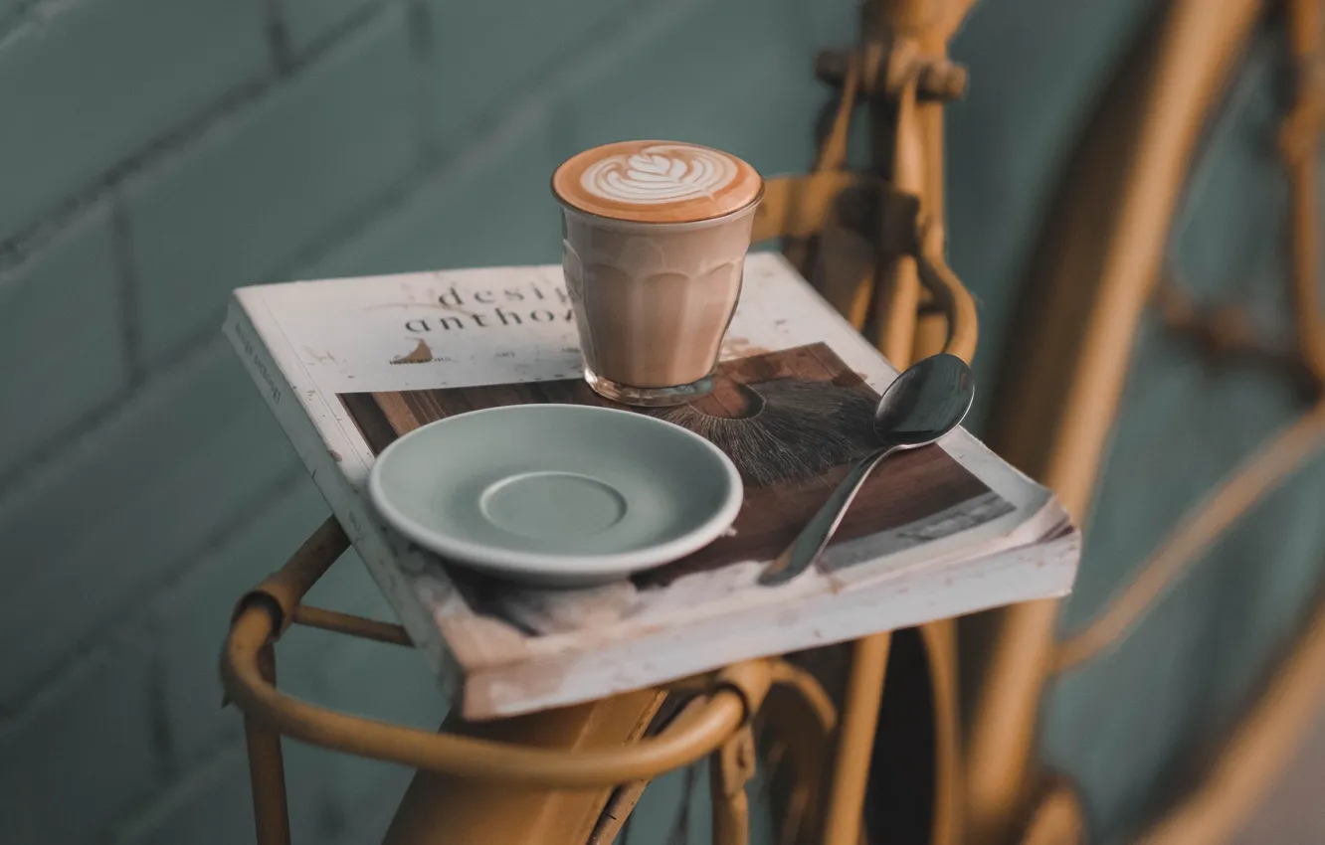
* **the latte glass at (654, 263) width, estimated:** 0.070 meters.
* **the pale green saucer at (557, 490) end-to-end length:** 0.131 meters.
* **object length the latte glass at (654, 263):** 0.102 meters.
